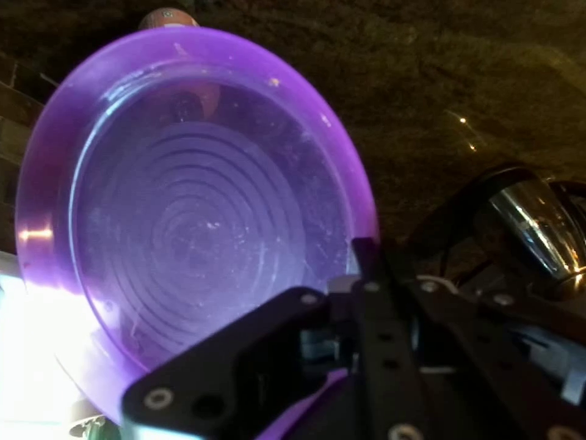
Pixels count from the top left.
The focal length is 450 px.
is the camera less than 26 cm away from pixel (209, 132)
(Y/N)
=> Y
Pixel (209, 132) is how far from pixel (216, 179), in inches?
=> 0.8 in or so.
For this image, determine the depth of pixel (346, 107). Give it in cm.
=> Roughly 56.1 cm.
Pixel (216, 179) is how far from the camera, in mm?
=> Its depth is about 199 mm.
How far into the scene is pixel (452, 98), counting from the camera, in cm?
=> Estimated at 59.1 cm.
